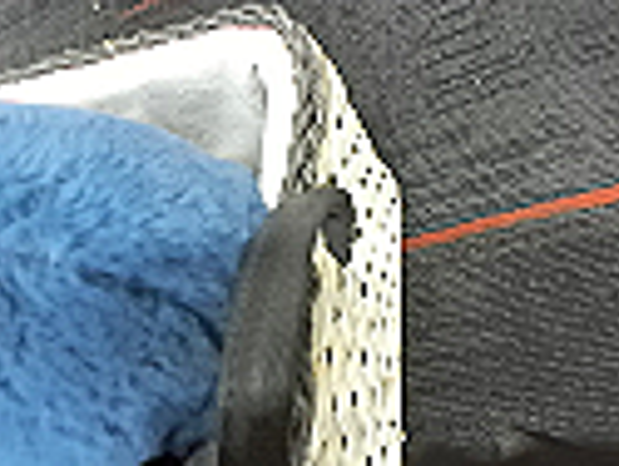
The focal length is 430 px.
The scene depth at the dark end handles at 274,309 is 0.092 m.
In this image, the depth of point 567,32 is roughly 0.291 m.
Given point 492,86 and point 467,413, the farther one from the lens is point 492,86.
Between point 606,47 and point 413,32, the one that lies farther from the camera is point 413,32.
The camera sees point 408,156 at a depth of 0.307 m.
